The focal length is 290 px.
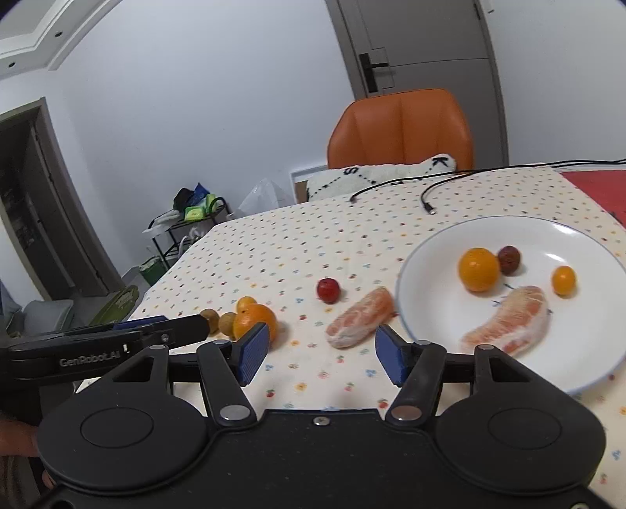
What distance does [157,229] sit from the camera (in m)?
1.859

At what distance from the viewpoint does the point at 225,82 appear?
59.39 inches

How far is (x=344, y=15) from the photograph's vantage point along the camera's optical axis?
1.211m

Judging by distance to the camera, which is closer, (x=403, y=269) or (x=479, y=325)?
(x=479, y=325)

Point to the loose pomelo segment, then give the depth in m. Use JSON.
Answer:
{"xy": [359, 323], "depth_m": 0.231}

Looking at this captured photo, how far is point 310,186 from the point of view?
0.940 meters

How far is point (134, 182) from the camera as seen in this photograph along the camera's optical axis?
6.395 feet

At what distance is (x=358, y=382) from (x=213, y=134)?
190.5 cm

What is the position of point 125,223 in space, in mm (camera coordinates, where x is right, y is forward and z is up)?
(-1774, 2187, 316)

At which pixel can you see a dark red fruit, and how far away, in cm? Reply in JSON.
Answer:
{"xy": [508, 259], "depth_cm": 22.8}

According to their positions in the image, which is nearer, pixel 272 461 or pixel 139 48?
pixel 272 461

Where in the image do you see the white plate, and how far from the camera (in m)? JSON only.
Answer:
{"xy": [438, 313], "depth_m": 0.224}

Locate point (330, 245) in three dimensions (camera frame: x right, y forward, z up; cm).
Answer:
(1.0, 39.6, 1.8)

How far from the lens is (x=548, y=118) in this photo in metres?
0.902

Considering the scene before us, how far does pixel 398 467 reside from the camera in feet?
0.136

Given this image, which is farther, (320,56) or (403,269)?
(320,56)

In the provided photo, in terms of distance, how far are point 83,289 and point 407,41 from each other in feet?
12.159

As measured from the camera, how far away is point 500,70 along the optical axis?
117.8 centimetres

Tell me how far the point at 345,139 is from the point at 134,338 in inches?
35.73

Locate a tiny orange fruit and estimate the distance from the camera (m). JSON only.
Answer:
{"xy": [563, 279], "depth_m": 0.184}

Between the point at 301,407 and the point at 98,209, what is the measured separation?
2873mm
